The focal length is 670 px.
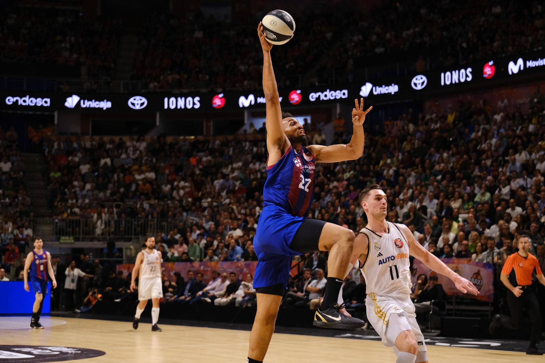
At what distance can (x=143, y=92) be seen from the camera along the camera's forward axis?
98.1 feet

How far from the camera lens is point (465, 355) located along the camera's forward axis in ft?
33.6

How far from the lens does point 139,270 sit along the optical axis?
1684cm

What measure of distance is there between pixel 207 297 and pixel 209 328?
2.06 m

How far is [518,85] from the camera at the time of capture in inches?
898

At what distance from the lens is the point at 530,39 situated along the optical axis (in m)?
20.1

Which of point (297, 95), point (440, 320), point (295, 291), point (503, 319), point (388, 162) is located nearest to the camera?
point (503, 319)

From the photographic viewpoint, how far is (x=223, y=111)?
29.7 meters

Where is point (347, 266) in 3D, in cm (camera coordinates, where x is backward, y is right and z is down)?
(-491, 55, 62)

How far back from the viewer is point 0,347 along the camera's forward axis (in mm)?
10922

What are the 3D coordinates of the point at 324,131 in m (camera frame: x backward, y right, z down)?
(-27.00, 2.08, -2.01)

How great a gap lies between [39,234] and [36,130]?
28.1 ft

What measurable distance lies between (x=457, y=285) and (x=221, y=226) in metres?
15.0

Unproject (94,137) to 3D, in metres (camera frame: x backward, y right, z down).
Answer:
(-30.14, -7.95, -1.99)

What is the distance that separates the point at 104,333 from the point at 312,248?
10235 millimetres

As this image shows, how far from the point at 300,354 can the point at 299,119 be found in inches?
803

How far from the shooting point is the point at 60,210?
25.5 metres

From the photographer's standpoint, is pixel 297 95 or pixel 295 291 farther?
pixel 297 95

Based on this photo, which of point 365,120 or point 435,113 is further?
point 365,120

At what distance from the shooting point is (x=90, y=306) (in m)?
20.6

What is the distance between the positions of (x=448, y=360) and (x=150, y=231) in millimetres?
15909

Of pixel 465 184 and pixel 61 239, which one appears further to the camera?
pixel 61 239

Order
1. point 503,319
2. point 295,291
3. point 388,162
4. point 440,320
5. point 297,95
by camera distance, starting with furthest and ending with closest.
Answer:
point 297,95 → point 388,162 → point 295,291 → point 440,320 → point 503,319
